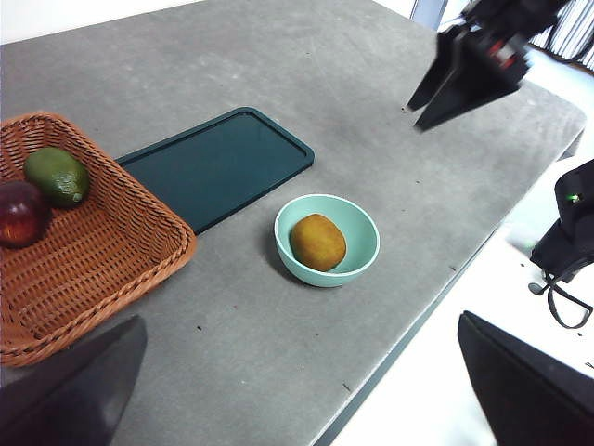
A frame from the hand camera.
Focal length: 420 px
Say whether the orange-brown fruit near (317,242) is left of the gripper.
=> No
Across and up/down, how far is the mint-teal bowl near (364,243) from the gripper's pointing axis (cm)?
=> To center the mint-teal bowl near (364,243) on the tool axis, the gripper moves 7.0 centimeters right and 12.6 centimeters down.
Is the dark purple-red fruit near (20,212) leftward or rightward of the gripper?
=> Left for the dark purple-red fruit near (20,212).
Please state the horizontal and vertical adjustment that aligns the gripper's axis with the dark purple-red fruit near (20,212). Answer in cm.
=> Move 27.9 centimeters left and 6.4 centimeters down.
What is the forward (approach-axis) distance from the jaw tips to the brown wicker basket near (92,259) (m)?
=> Close to 0.304 meters.
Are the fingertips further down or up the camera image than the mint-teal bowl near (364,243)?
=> In the camera image, the fingertips appear further down.
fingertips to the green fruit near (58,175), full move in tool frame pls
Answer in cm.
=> The fingertips will meet the green fruit near (58,175) after a gripper-frame move of 26.5 centimeters left, 3.9 centimeters down and 33.9 centimeters forward.
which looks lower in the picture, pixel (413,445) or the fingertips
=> In the picture, pixel (413,445) appears lower than the fingertips.
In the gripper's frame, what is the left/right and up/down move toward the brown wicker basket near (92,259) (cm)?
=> The gripper should go 22.7 centimeters left and 12.3 centimeters down.
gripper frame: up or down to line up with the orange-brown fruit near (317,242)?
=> Move the gripper down.
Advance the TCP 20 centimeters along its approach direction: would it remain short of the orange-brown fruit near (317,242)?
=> Yes
